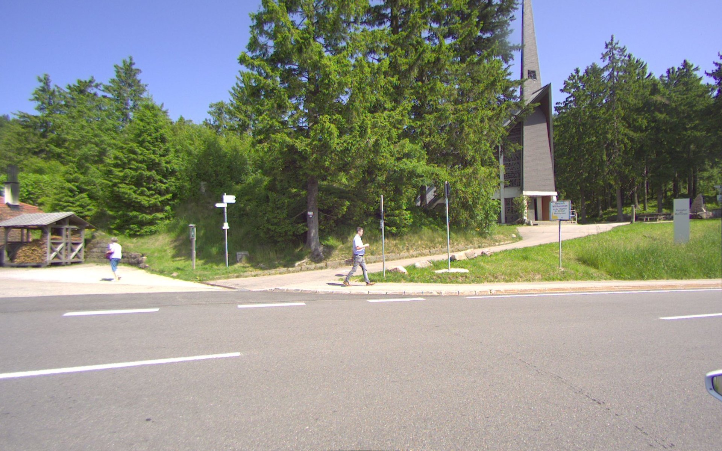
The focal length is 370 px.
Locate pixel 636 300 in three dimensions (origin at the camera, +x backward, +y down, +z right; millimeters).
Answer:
(-9250, 1724, 6809)

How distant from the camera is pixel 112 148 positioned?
81.7 feet

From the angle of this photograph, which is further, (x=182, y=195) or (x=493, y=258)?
(x=182, y=195)

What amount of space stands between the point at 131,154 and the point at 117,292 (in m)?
15.6

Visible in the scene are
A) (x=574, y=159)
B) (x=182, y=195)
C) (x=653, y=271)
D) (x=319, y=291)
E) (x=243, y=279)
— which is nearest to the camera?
(x=319, y=291)

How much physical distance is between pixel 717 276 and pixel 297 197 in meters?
20.0

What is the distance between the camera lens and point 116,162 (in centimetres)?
2242

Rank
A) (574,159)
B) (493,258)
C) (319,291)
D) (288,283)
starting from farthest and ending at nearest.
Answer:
(574,159)
(493,258)
(288,283)
(319,291)

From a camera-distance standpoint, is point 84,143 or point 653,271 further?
point 84,143

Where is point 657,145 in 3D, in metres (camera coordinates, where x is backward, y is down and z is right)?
(-45.08, -9.67, 35.77)

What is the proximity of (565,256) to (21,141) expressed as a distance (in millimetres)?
83064

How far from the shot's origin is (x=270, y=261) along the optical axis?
16864mm

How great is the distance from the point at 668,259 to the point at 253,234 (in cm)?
2027

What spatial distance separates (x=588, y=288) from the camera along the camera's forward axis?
11637 mm

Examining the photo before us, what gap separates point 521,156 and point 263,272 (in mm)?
30245

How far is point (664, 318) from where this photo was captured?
6.99 m

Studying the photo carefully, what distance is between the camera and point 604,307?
26.1 ft

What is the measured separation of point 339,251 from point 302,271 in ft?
8.76

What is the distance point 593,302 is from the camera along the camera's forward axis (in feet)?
29.1

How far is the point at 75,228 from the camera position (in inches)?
844

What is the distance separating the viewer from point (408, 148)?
18165 millimetres

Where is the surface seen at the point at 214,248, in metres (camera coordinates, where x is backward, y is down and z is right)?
(-19.17, 1.01, -7.74)

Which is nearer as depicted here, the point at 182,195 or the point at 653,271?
the point at 653,271
